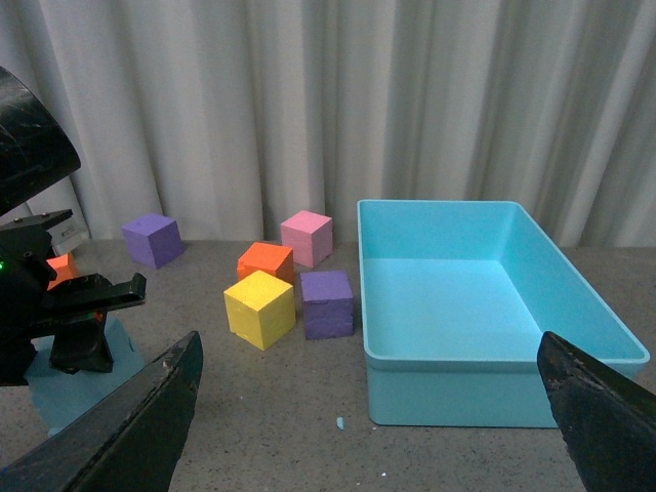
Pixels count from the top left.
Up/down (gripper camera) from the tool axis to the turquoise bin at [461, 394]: down
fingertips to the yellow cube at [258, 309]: 36.9 cm
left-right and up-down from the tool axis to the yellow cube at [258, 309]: 8.7 cm to the left, then 21.5 cm down
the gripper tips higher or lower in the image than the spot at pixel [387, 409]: higher
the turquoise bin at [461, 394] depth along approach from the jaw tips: 17.3 cm
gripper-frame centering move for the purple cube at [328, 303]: 0.9 cm to the left, then 22.2 cm down
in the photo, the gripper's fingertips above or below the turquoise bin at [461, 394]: above
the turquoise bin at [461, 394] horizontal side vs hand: right
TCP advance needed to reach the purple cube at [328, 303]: 30.6 cm
